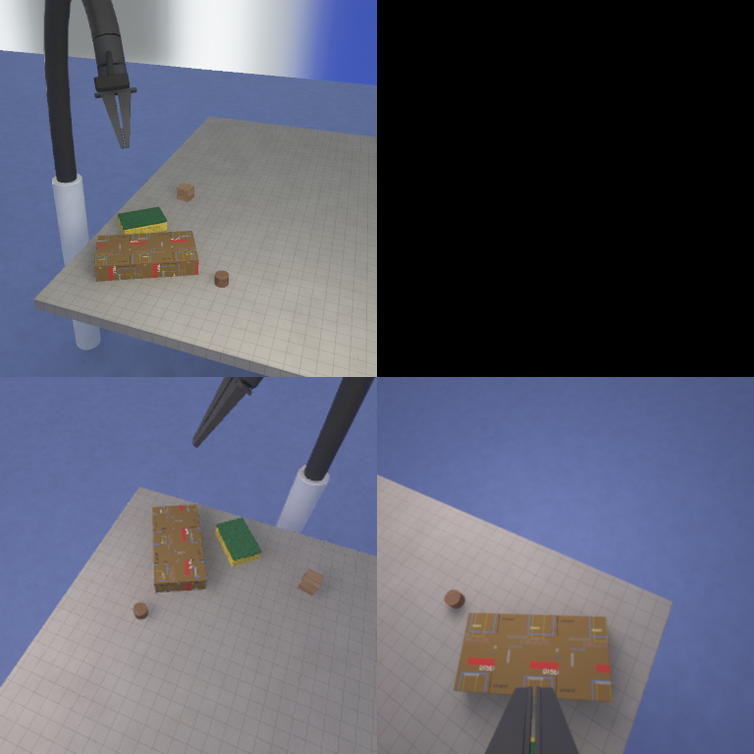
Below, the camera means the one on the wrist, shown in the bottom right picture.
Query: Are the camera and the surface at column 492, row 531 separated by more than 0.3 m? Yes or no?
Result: Yes.
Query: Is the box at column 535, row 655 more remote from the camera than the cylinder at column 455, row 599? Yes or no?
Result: No.
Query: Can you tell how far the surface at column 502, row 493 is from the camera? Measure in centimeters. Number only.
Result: 141.5
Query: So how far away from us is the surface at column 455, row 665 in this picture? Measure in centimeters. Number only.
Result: 36.0
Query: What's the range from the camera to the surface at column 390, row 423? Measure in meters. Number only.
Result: 1.797
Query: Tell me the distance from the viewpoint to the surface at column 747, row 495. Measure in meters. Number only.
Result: 1.383
